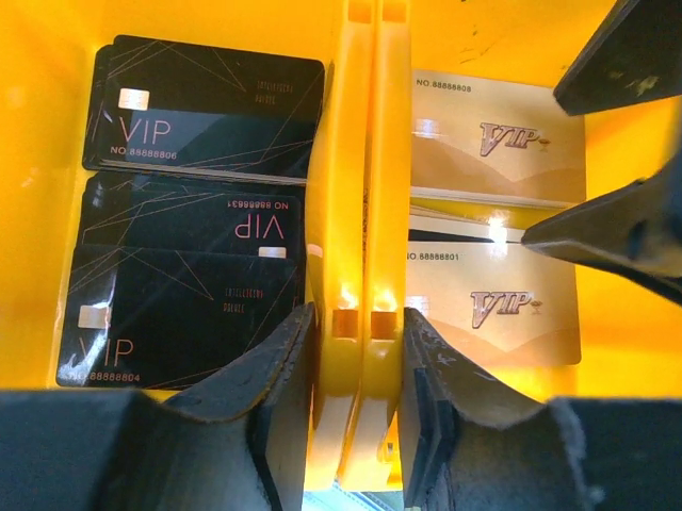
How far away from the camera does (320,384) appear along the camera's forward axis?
0.269ft

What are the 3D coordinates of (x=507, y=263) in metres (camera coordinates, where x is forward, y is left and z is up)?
(0.207, -0.077, -0.004)

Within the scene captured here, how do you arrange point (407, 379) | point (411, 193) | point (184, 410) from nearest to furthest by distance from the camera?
point (184, 410)
point (407, 379)
point (411, 193)

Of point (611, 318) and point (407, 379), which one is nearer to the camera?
point (407, 379)

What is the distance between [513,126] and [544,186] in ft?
0.107

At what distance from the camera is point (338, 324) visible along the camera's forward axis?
0.122 m

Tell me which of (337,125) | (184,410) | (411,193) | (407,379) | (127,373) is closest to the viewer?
(184,410)

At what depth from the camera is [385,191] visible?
0.414ft

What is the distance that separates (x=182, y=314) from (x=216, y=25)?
0.124 meters

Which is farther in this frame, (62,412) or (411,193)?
(411,193)

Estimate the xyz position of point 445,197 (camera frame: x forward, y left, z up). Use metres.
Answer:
(0.208, -0.048, 0.027)

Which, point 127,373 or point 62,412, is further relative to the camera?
point 127,373

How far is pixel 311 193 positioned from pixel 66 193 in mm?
103

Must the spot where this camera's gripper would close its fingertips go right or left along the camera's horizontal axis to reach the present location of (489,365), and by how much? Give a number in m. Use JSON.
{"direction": "right", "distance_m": 0.060}

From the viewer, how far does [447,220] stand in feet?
0.678

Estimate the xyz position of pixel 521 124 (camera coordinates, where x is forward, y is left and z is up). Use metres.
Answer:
(0.216, -0.087, 0.063)

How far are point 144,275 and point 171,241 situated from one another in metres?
0.017

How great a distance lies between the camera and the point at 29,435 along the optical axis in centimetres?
3.2

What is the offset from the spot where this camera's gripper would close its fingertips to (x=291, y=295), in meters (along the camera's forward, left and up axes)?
(0.043, 0.026, 0.004)

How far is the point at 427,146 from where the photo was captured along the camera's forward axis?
210 millimetres

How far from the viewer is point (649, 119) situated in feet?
0.629

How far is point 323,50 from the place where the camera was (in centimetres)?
20.8

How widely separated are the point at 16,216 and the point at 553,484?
0.634 feet

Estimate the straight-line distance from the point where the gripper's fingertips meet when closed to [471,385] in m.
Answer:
0.073

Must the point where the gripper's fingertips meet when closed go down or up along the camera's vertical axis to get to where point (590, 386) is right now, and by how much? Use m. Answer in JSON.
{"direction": "down", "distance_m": 0.040}

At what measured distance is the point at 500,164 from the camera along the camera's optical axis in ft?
0.696

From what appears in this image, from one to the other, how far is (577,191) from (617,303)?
0.185ft
